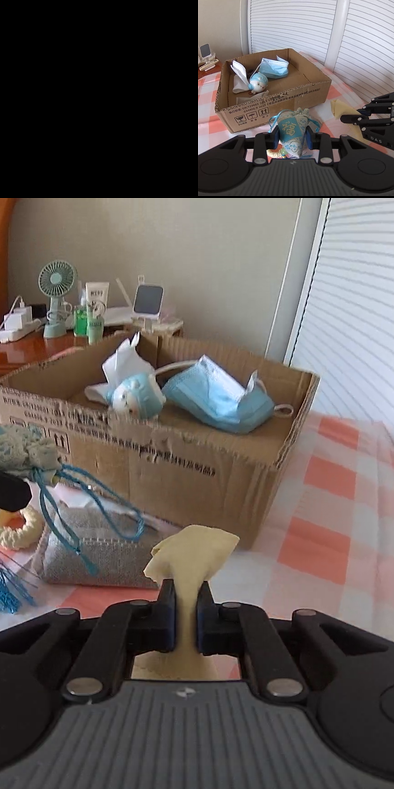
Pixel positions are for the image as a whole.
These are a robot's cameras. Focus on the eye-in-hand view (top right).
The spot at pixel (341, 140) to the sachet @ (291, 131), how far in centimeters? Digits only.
5.9
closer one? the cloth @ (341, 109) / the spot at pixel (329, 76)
cloth @ (341, 109)
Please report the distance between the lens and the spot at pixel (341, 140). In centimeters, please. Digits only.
8.4
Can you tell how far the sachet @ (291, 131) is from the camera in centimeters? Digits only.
12.4
